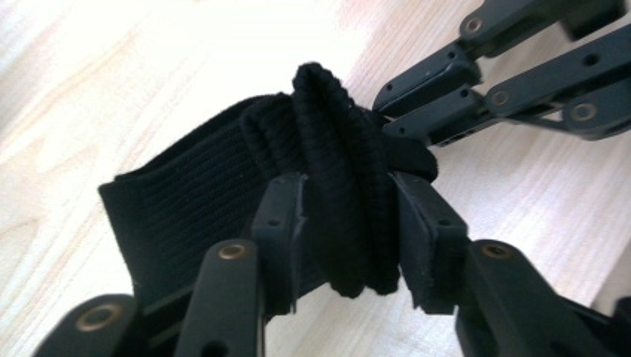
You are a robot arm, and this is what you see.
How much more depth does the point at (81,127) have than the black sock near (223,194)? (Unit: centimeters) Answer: around 3.7 centimetres
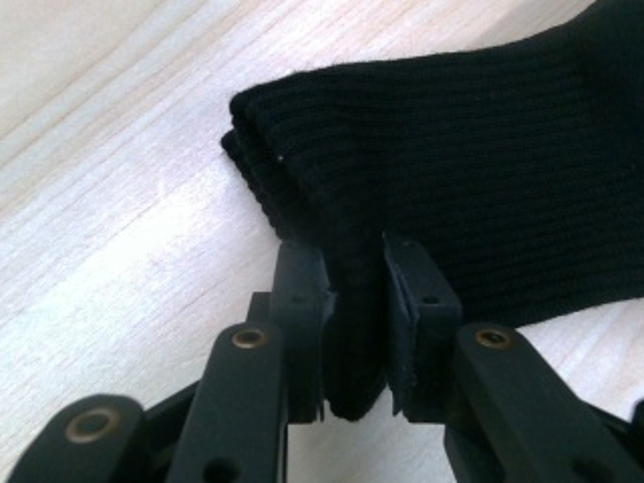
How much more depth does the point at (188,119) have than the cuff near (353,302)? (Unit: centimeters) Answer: around 2.4 centimetres
